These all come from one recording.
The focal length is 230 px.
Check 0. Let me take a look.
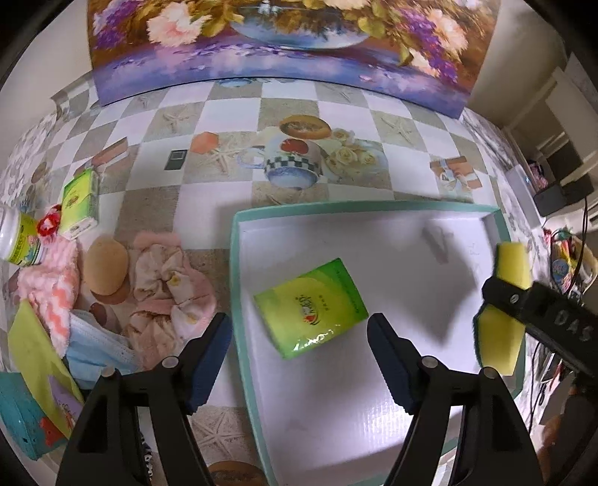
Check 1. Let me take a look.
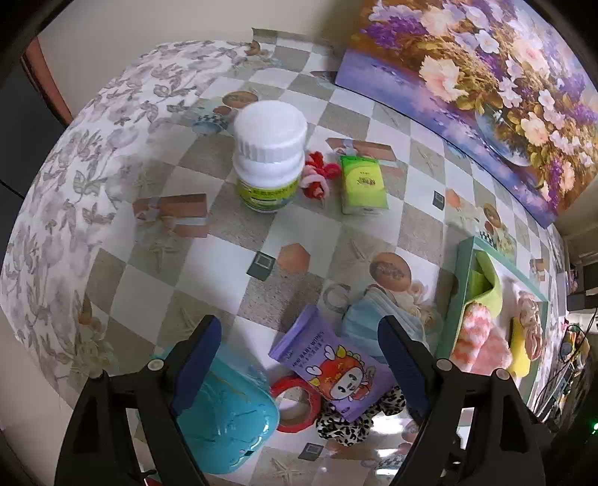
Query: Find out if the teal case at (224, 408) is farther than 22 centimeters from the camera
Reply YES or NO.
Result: NO
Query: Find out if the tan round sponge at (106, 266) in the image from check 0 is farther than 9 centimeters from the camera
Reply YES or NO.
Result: YES
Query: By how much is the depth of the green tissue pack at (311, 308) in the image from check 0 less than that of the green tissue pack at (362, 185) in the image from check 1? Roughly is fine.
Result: 8 centimeters
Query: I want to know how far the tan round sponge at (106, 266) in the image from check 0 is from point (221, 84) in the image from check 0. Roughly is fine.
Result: ~25 centimeters
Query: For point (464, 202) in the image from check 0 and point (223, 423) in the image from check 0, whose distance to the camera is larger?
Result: point (464, 202) in the image from check 0
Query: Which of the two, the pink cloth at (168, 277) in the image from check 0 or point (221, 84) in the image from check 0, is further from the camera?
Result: point (221, 84) in the image from check 0
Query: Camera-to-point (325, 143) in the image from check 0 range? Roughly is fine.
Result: ~21 centimeters
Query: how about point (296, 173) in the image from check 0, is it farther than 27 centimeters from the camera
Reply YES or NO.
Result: NO
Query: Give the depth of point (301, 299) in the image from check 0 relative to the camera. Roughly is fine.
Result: ~14 centimeters
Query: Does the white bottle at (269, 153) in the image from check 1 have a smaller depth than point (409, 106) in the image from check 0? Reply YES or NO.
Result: YES
